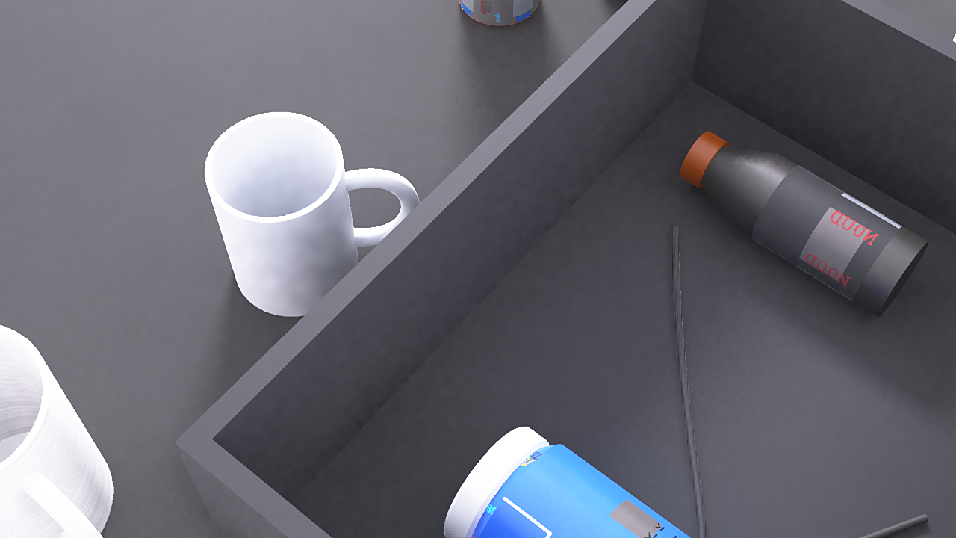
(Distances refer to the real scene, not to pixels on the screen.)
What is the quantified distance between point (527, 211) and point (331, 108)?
167 millimetres

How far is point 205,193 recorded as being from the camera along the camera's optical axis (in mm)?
747

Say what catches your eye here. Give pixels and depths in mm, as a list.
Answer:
- bottle (806, 221): 676 mm

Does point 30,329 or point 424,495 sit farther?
point 30,329

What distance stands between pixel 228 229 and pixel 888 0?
0.46m

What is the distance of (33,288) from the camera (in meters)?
0.71

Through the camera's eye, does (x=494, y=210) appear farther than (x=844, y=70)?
No

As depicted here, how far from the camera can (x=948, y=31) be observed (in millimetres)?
811

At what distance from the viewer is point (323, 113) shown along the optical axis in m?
0.78

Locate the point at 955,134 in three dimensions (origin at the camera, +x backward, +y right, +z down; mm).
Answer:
(-671, 250, -70)

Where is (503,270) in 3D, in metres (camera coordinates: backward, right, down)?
(-0.702, 0.014, 0.001)

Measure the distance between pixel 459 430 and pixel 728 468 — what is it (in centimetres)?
13.8

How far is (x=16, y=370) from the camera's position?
0.60 meters

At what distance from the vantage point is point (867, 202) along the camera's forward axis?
28.92 inches

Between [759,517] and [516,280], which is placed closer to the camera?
[759,517]

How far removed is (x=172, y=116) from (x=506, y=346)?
25.8 cm

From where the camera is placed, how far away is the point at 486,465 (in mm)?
573

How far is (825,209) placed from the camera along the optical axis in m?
0.68
